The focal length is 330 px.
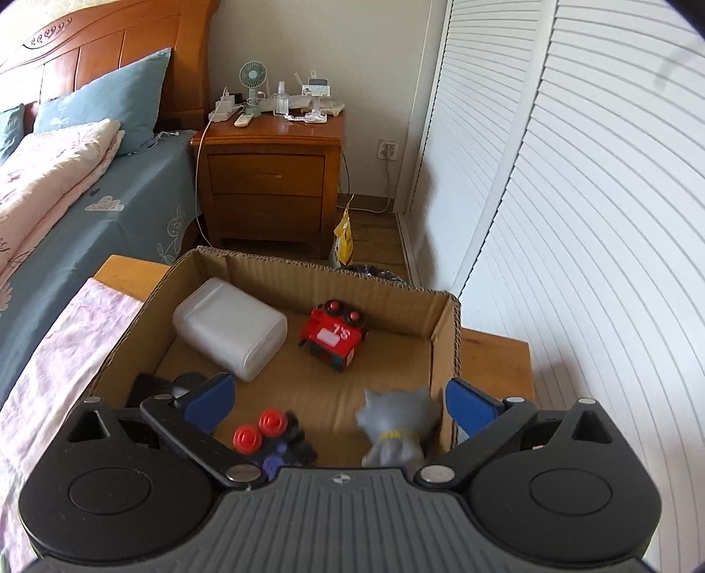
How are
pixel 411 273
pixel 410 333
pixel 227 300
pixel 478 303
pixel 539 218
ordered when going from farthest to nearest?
pixel 411 273, pixel 478 303, pixel 539 218, pixel 410 333, pixel 227 300

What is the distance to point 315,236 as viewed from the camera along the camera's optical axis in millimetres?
1162

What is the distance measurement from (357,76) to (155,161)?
31.81 inches

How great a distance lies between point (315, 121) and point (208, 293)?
916 millimetres

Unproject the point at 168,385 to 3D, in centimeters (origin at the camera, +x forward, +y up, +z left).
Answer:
(22.5, -6.5, 13.7)

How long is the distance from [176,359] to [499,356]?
326 mm

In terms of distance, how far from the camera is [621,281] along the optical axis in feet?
0.877

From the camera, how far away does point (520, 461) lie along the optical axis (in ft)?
0.181

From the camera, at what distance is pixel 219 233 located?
1.146 metres

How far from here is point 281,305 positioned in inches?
12.73

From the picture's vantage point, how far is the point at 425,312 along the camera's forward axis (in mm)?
292

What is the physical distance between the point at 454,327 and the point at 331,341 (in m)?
0.101

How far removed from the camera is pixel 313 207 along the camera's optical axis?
1.069 m

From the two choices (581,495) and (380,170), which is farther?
(380,170)

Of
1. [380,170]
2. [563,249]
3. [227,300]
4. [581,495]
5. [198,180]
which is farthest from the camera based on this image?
[380,170]

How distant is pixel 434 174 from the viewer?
1078mm

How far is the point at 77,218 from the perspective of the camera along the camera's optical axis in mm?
591

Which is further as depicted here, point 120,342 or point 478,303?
point 478,303

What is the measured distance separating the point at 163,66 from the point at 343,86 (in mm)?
690

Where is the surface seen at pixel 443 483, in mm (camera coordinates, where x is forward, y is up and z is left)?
(53, -34, -19)

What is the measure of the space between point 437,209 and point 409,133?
43.1cm

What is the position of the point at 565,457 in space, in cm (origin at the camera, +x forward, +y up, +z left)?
(5.3, -3.4, -4.8)

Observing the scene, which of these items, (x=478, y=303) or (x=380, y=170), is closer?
(x=478, y=303)
